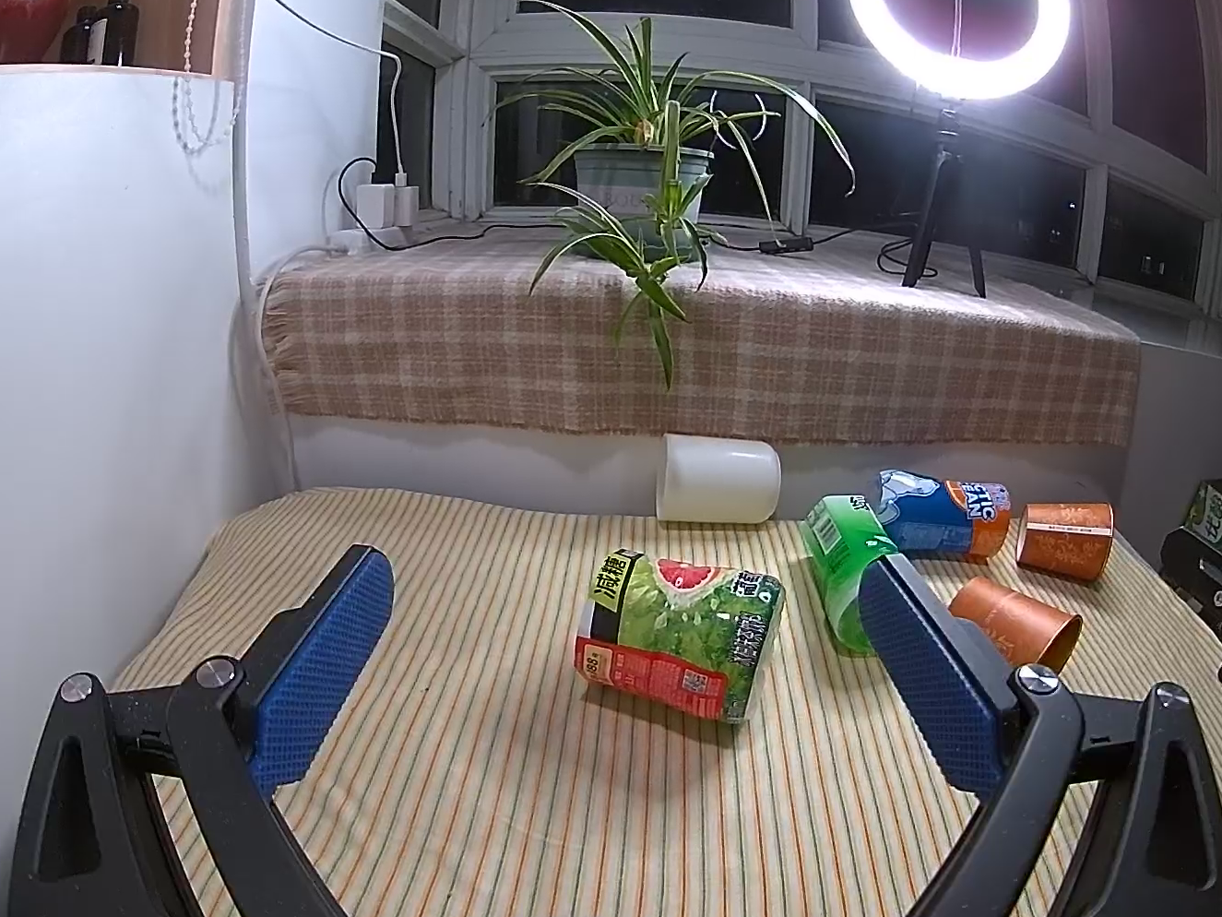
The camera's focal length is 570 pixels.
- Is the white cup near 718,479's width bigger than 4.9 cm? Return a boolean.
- true
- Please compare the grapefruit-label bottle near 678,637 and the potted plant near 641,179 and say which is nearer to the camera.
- the grapefruit-label bottle
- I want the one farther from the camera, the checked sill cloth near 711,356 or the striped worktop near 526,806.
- the checked sill cloth
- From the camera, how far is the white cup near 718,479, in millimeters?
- approximately 442 mm
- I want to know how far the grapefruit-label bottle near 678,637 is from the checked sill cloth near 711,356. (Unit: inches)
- approximately 10.2 in
